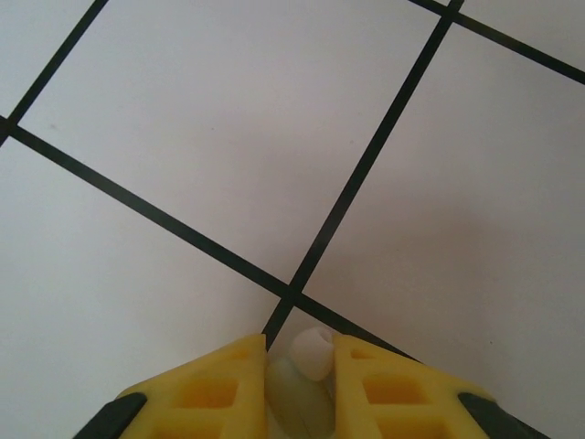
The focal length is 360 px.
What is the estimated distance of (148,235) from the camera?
0.102m

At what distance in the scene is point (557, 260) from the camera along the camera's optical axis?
0.325ft

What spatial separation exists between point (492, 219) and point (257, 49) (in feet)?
0.283

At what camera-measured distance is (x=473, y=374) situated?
0.094 metres

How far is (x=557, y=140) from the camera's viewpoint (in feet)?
0.344

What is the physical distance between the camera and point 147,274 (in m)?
0.100

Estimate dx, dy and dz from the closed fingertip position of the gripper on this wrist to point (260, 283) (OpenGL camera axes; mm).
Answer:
(-11, 18, -6)

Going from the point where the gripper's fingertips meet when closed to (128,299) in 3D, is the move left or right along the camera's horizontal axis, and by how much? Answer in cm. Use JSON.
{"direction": "left", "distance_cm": 4.7}

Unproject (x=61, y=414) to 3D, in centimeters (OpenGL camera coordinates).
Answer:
(-6.1, -5.1, -9.4)

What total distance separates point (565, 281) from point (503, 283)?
0.017m

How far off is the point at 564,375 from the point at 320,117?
96 mm

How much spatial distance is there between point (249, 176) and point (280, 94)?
0.090 ft

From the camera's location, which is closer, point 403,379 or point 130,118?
point 403,379

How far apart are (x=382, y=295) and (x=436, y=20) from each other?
8.7cm

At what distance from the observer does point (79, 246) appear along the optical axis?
0.102 metres

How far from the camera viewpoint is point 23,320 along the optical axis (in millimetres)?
99

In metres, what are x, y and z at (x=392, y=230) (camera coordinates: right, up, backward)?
(0.028, -0.002, -0.101)

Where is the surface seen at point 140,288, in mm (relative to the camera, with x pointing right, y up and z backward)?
(-42, -18, -100)

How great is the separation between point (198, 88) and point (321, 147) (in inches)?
1.65

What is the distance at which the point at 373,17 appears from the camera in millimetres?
113

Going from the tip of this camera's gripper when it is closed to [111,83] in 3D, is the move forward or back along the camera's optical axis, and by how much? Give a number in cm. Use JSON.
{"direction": "forward", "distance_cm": 1.8}

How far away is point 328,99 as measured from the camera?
10.8cm

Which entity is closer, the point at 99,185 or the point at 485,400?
the point at 485,400

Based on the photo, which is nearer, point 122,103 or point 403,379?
point 403,379

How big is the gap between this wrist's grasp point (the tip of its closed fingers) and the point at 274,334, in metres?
0.009
